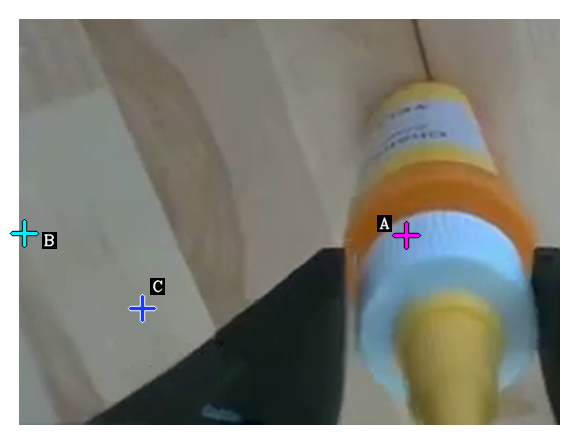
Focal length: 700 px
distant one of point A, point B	point B
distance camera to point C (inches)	9
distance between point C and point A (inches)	5
